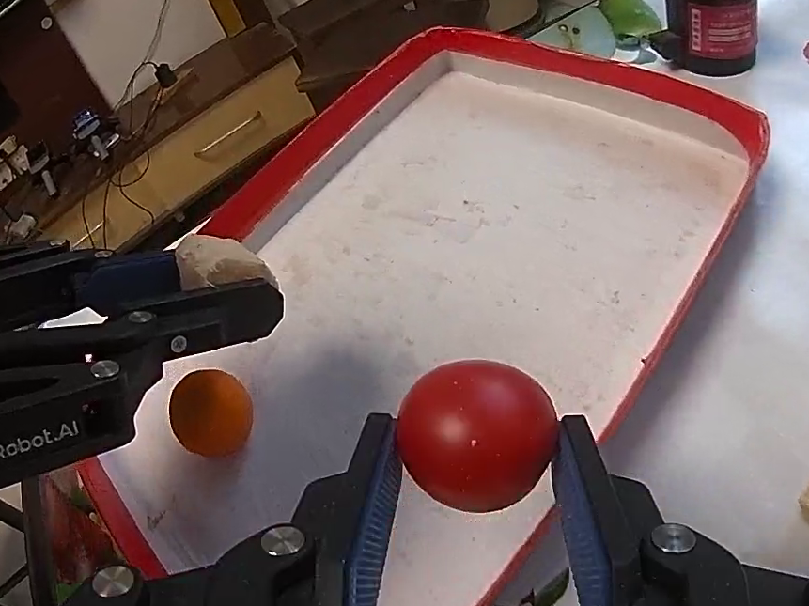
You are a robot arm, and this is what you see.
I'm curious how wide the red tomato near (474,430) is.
Approximately 3 centimeters.
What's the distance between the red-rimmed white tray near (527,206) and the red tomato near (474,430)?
Approximately 17 centimeters.
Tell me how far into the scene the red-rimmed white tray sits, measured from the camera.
Approximately 26 centimeters.
